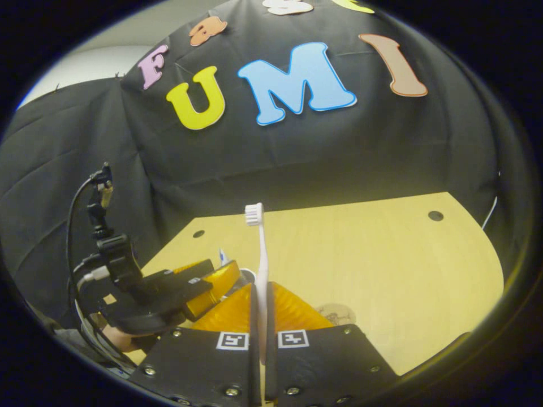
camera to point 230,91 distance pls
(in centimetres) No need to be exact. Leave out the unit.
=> 56
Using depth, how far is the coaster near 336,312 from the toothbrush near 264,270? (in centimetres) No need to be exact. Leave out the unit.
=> 21
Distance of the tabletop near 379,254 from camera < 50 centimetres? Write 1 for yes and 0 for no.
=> 1
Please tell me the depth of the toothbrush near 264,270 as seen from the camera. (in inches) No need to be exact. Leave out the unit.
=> 6
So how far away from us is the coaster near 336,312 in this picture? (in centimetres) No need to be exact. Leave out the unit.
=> 25
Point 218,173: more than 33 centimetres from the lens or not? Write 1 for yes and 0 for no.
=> 1
